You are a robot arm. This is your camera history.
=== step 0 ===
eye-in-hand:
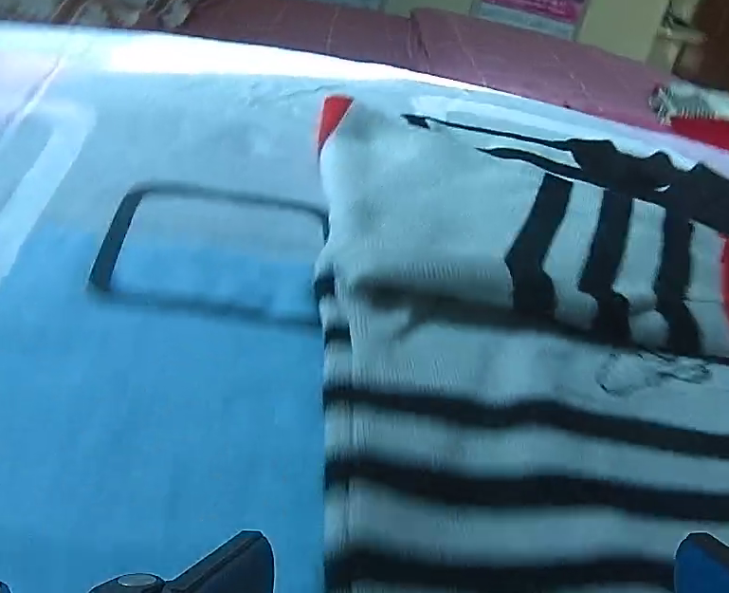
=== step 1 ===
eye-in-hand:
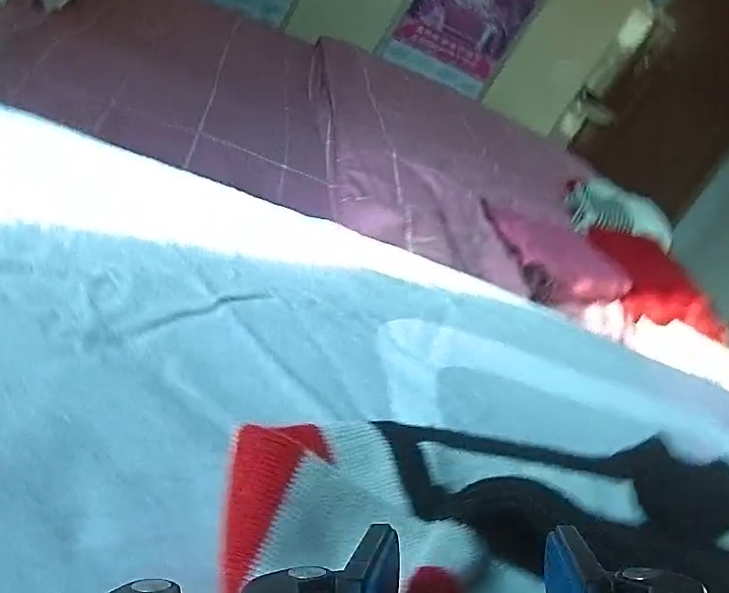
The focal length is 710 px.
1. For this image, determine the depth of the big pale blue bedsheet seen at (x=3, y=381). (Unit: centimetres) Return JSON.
{"result_cm": 18.1}
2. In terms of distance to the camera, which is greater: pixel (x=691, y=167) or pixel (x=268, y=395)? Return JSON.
{"result": "pixel (x=691, y=167)"}
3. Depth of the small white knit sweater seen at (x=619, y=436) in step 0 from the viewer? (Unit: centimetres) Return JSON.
{"result_cm": 23.0}
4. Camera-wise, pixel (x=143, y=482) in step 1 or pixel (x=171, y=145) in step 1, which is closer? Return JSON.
{"result": "pixel (x=143, y=482) in step 1"}
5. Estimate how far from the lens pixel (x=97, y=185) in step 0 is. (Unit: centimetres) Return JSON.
{"result_cm": 31.2}
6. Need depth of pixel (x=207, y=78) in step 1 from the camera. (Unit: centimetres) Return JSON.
{"result_cm": 132.9}
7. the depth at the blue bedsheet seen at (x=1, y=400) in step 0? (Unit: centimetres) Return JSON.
{"result_cm": 19.5}
